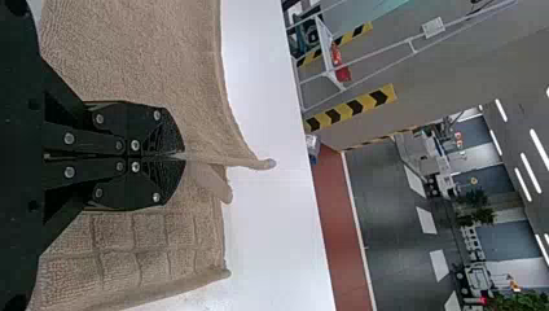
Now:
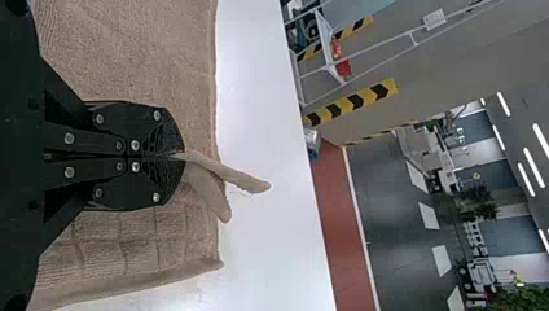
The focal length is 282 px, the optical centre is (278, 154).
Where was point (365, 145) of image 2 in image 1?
[364, 150]
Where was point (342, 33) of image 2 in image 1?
[342, 39]
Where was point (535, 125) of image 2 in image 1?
[532, 130]
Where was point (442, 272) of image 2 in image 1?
[439, 277]
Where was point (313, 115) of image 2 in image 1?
[313, 121]
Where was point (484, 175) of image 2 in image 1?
[482, 180]
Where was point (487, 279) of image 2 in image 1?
[484, 284]
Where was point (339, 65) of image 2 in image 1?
[339, 71]
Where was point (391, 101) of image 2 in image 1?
[390, 107]
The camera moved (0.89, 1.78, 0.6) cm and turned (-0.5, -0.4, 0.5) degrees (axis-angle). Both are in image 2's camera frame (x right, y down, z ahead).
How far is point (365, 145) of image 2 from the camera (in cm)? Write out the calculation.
Match in image 1: (364, 150)
Lens distortion: small
With the camera's turn undone = (364, 150) rotated by (0.5, 0.4, -0.5) degrees = (366, 147)
Shift in y = 147 - 145 = 2 px, too small to triangulate
Depth ~ 401.5 cm
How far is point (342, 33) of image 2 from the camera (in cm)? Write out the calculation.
Match in image 1: (342, 39)
Lens distortion: small
With the camera's turn undone = (342, 39) rotated by (0.5, 0.4, -0.5) degrees = (343, 35)
Shift in y = 35 - 33 = 2 px, too small to triangulate
Depth ~ 238.4 cm
